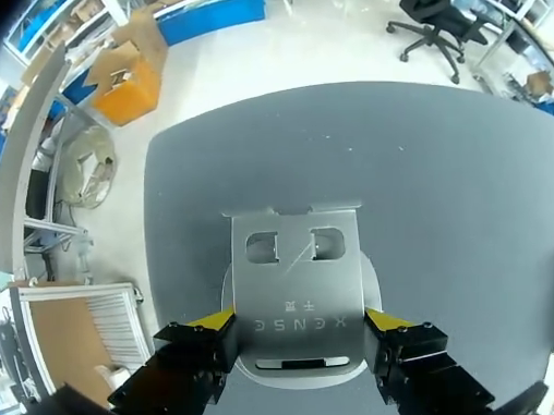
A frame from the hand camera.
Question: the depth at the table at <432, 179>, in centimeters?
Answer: 18.0

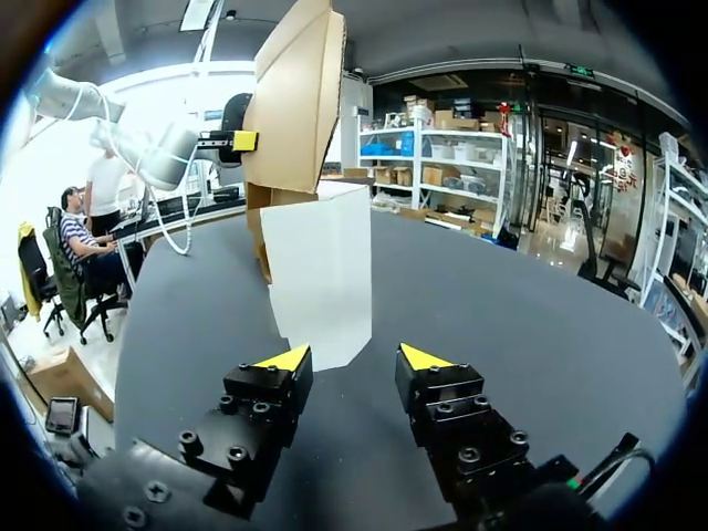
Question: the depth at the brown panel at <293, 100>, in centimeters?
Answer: 13.7

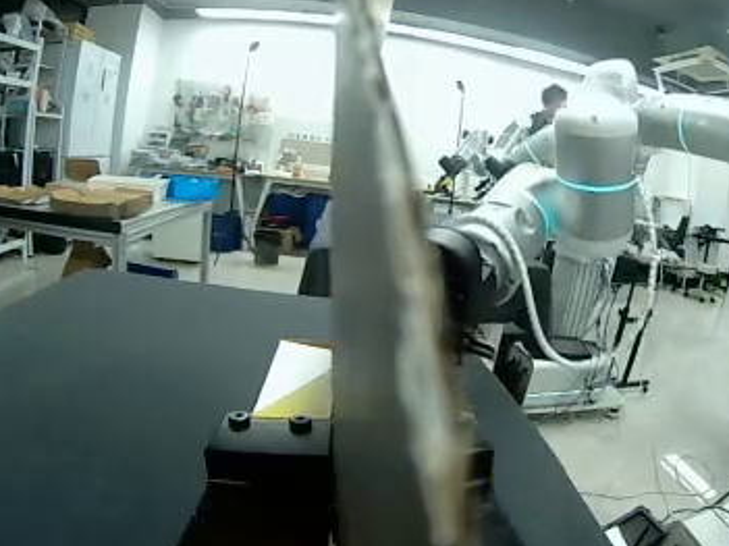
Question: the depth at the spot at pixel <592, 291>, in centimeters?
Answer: 187.2

